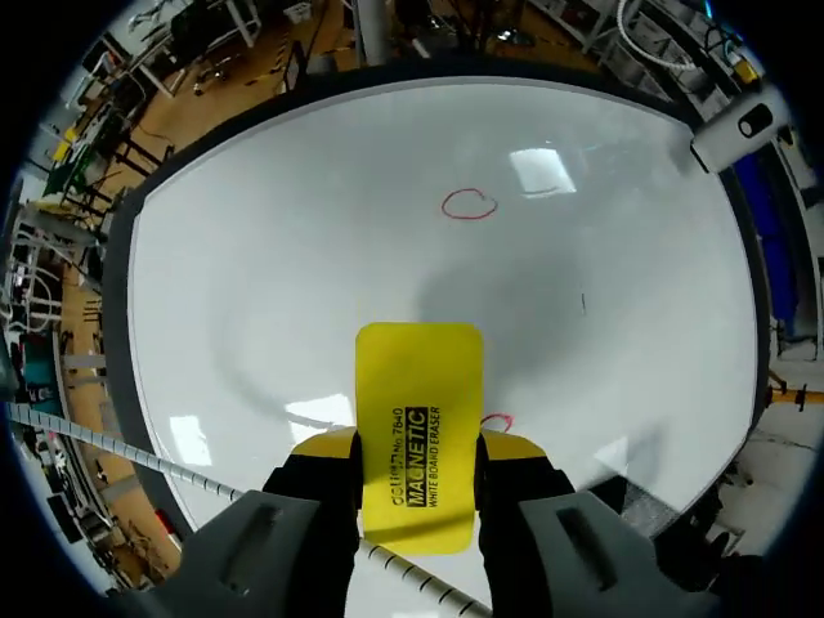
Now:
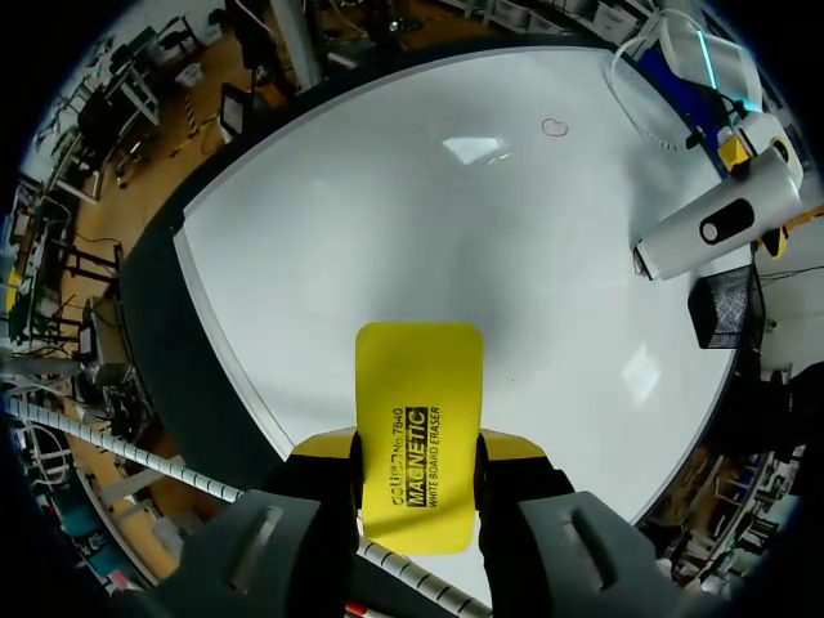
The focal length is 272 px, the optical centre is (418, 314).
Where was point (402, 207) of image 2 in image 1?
[227, 272]
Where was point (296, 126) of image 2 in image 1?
[219, 152]
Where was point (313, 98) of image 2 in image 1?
[248, 119]
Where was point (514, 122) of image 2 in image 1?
[402, 187]
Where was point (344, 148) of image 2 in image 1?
[226, 191]
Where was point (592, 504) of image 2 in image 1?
on the gripper
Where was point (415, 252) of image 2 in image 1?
[219, 318]
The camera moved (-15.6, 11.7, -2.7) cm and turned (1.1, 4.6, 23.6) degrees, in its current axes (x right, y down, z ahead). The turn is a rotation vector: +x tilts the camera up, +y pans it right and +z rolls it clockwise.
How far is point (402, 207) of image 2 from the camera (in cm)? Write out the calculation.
Match in image 1: (227, 272)
Lens distortion: too large to triangulate
Depth by eye ≈ 19.3 cm
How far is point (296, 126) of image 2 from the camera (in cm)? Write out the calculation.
Match in image 1: (219, 152)
Lens distortion: too large to triangulate
Depth by eye ≈ 19.9 cm
